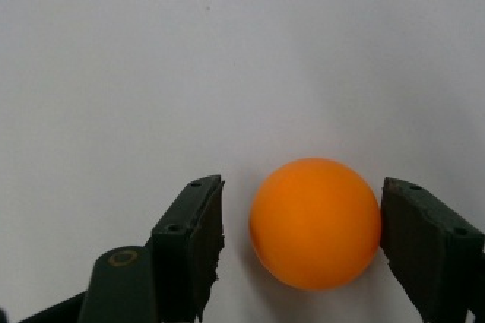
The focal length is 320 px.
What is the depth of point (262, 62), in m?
0.130
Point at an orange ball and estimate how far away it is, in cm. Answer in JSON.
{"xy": [314, 219], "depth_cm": 8.6}
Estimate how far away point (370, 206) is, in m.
0.079
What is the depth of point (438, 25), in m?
0.131
